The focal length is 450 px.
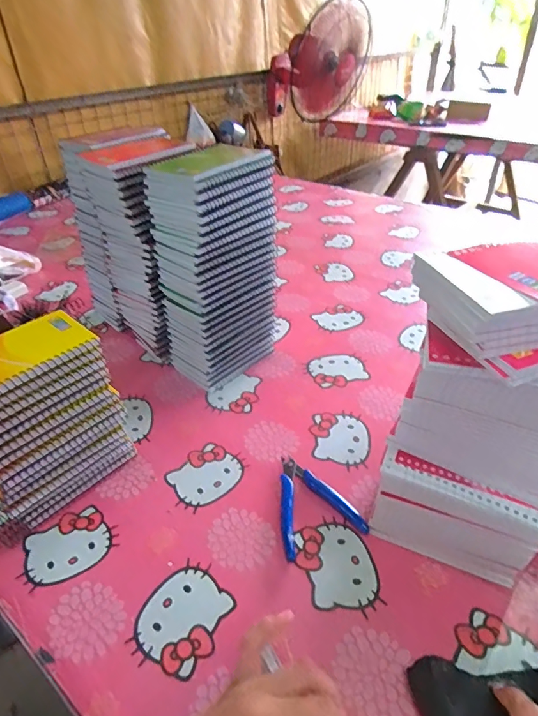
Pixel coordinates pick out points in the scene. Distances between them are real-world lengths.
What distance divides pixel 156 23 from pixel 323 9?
0.68 metres

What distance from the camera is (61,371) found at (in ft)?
1.37

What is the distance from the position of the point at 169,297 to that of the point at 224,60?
1.61m

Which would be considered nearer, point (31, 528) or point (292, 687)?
point (292, 687)

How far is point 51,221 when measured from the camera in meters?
1.21

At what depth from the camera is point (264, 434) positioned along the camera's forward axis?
21.89 inches

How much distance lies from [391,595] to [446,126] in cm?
213.6

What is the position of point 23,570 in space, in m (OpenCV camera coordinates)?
(-0.234, 0.204, 0.427)

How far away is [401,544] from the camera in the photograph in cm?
43.2

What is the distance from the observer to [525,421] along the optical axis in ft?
0.99

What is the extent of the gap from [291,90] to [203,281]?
69.08 inches

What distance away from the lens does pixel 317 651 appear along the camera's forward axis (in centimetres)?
36.5

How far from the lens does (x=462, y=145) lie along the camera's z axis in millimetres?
1938

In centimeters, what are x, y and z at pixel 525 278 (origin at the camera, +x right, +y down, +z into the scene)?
(15.5, -4.8, 27.0)

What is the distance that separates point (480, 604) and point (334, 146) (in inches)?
98.98

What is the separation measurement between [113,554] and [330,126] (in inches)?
89.62

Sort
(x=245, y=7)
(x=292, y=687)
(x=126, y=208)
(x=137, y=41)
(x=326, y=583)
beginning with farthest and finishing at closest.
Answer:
(x=245, y=7) > (x=137, y=41) > (x=126, y=208) > (x=326, y=583) > (x=292, y=687)

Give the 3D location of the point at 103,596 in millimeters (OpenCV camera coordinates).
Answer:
(-150, 217, 405)

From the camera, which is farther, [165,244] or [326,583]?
[165,244]

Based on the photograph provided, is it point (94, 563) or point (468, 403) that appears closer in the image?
point (468, 403)

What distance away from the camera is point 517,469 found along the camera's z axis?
1.074 feet

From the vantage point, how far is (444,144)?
6.350 feet

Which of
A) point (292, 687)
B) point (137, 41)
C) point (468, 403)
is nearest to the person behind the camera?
point (292, 687)
